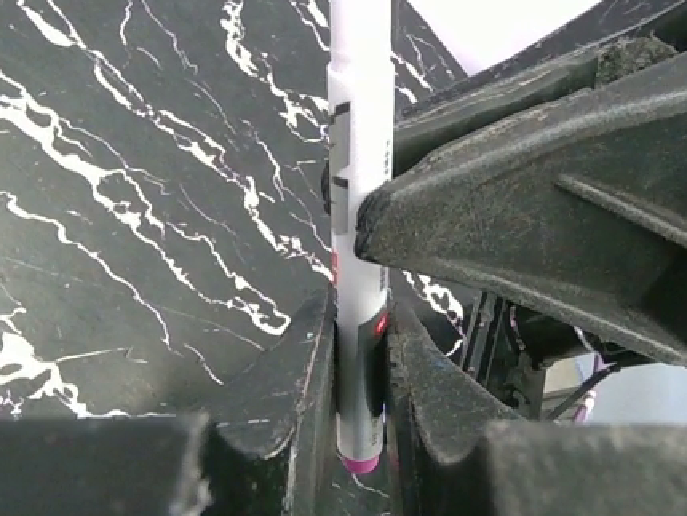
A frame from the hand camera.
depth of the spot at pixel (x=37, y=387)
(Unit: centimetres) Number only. 26.7
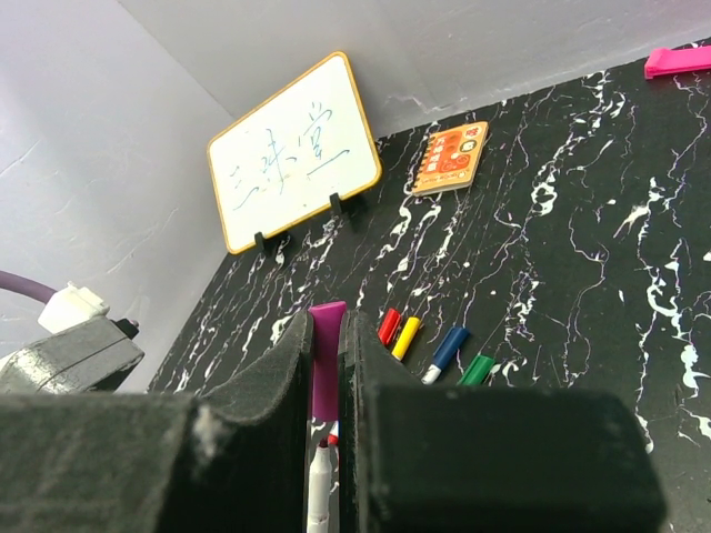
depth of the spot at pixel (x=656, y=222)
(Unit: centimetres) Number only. 33.6
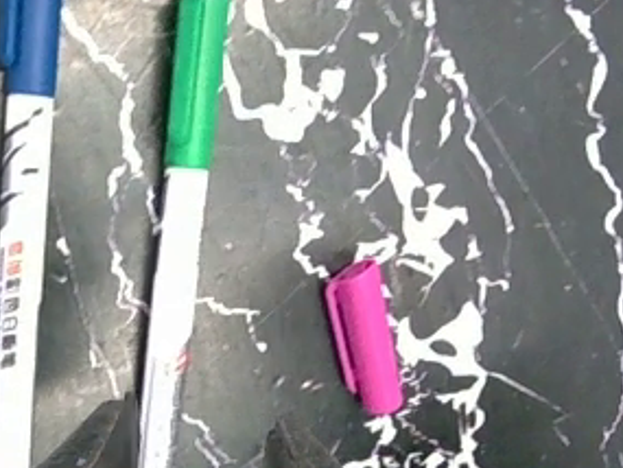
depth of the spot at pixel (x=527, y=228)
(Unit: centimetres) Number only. 25.5
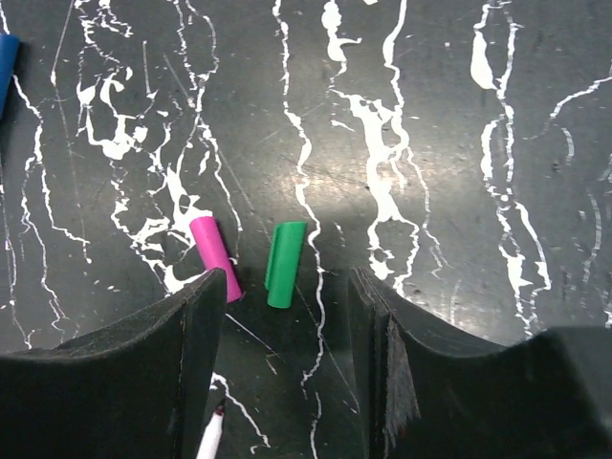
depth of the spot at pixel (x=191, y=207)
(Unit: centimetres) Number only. 18.7
